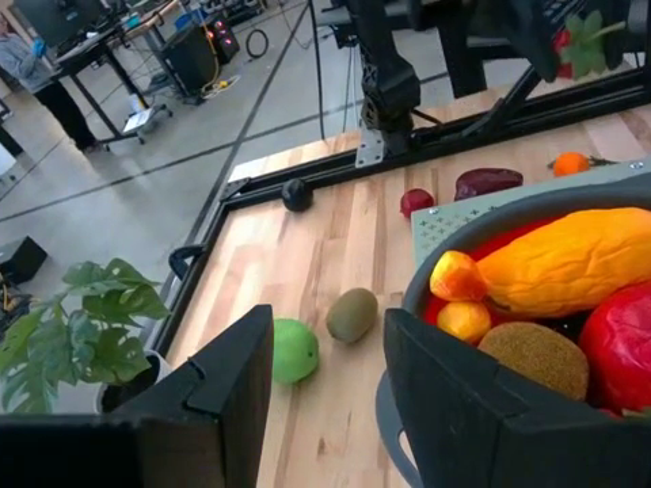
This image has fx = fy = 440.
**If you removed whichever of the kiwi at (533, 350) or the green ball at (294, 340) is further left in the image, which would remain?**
The kiwi

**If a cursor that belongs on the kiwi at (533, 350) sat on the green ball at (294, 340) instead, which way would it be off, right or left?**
Left

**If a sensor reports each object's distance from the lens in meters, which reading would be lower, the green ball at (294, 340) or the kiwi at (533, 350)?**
The kiwi

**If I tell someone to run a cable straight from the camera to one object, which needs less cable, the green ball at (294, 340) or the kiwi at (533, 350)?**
The kiwi

